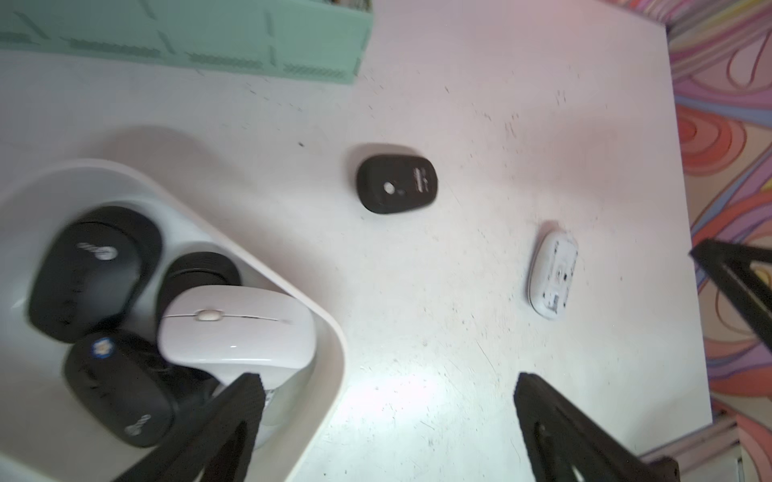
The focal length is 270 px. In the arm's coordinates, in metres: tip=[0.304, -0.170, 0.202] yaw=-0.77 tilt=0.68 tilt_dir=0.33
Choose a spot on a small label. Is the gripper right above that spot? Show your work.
Small label: at (103, 347)
Spot straight below the gripper: (333, 325)
Error right in the picture: about -0.155 m
Error up in the picture: about -0.010 m
Picture right, in the arm's axes = (cos(yaw), sin(yaw)) = (cos(-0.77), sin(-0.77)) = (0.718, -0.696)
Picture up, in the arm's axes = (-sin(yaw), cos(yaw)) = (0.696, 0.718)
Move = error right * picture right + error up * picture up = -0.155 * (0.718, -0.696) + (-0.010) * (0.696, 0.718) = (-0.118, 0.101) m
Goal = tip + move = (0.304, -0.170) + (-0.118, 0.101) = (0.186, -0.069) m
Distance to move = sqrt((-0.118)^2 + 0.101^2) = 0.155 m
Lined up (within 0.02 m)? 0.155 >= 0.02, so no
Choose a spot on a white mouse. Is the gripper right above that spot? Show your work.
White mouse: at (229, 330)
Spot straight below the gripper: (333, 325)
Error right in the picture: about -0.071 m
Error up in the picture: about 0.002 m
Picture right, in the arm's axes = (cos(yaw), sin(yaw)) = (cos(-0.77), sin(-0.77)) = (0.718, -0.696)
Picture up, in the arm's axes = (-sin(yaw), cos(yaw)) = (0.696, 0.718)
Move = error right * picture right + error up * picture up = -0.071 * (0.718, -0.696) + 0.002 * (0.696, 0.718) = (-0.050, 0.051) m
Goal = tip + move = (0.304, -0.170) + (-0.050, 0.051) = (0.254, -0.119) m
Distance to move = sqrt((-0.050)^2 + 0.051^2) = 0.071 m
Lined up (within 0.02 m)? 0.071 >= 0.02, so no
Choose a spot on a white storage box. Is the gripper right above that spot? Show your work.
White storage box: at (89, 179)
Spot straight below the gripper: (333, 325)
Error right in the picture: about -0.175 m
Error up in the picture: about 0.102 m
Picture right, in the arm's axes = (cos(yaw), sin(yaw)) = (cos(-0.77), sin(-0.77)) = (0.718, -0.696)
Picture up, in the arm's axes = (-sin(yaw), cos(yaw)) = (0.696, 0.718)
Move = error right * picture right + error up * picture up = -0.175 * (0.718, -0.696) + 0.102 * (0.696, 0.718) = (-0.055, 0.195) m
Goal = tip + move = (0.304, -0.170) + (-0.055, 0.195) = (0.249, 0.025) m
Distance to move = sqrt((-0.055)^2 + 0.195^2) = 0.203 m
Lined up (within 0.02 m)? 0.203 >= 0.02, so no
